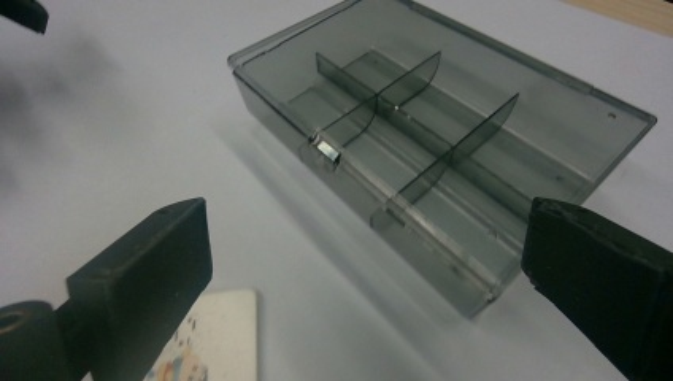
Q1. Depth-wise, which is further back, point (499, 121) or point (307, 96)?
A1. point (307, 96)

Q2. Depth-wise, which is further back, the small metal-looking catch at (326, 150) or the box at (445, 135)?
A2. box

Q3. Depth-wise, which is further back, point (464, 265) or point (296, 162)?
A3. point (296, 162)

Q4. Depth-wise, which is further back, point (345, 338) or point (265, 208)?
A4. point (265, 208)

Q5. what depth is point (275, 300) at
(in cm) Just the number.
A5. 17.3

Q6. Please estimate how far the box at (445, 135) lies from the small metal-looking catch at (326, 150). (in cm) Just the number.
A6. 8.9

